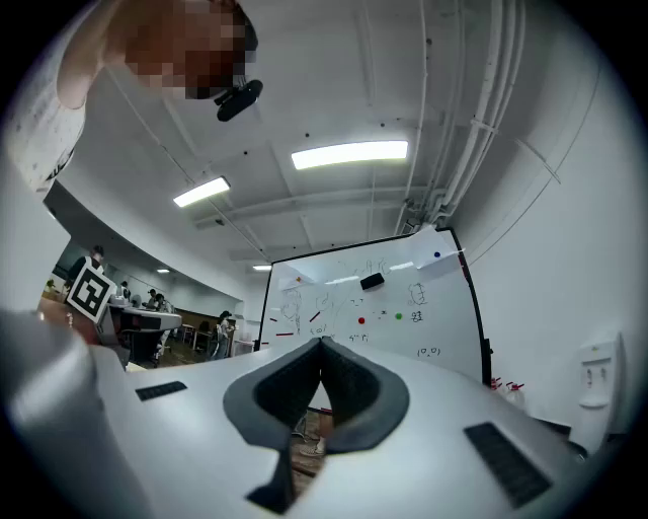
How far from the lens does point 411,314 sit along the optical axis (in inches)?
23.65

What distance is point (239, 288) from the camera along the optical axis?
486.0cm

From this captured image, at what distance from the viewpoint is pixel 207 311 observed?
13.944 ft

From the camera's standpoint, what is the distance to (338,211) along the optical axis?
3.022 metres

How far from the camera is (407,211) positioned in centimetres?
236.8

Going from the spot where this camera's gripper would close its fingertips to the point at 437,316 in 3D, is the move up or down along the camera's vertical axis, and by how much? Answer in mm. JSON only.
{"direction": "down", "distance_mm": 188}

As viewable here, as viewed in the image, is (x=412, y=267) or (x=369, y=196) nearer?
(x=412, y=267)

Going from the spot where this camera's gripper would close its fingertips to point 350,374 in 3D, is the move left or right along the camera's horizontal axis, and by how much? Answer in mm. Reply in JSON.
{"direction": "right", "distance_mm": 22}

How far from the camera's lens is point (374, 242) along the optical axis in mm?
847

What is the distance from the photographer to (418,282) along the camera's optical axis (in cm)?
64.6

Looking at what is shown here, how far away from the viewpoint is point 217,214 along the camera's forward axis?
3.122 metres

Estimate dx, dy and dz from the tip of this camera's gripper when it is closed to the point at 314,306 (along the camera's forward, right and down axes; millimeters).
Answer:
(724, -45, 204)

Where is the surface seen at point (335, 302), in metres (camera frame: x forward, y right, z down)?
(0.787, 0.063, 0.222)

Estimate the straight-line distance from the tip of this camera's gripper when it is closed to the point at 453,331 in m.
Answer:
0.706

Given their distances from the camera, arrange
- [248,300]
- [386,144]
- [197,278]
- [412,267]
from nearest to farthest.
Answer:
[412,267], [386,144], [197,278], [248,300]

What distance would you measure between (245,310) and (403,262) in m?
5.542

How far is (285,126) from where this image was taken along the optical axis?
1.722m

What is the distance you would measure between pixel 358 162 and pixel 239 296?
515.6 centimetres

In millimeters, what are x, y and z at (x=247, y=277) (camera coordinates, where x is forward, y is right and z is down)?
(5366, -2851, 628)

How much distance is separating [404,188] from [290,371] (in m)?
2.909

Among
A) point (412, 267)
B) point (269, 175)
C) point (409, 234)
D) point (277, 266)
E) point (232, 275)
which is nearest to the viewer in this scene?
point (412, 267)

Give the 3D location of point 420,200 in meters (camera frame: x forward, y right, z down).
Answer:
(2.394, 1.754, -1.090)

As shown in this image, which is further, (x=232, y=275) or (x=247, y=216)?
(x=232, y=275)

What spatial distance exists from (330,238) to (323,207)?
1.058m

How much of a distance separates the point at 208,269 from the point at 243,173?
2940 mm

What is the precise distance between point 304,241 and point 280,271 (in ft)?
9.751

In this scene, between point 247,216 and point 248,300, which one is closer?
point 247,216
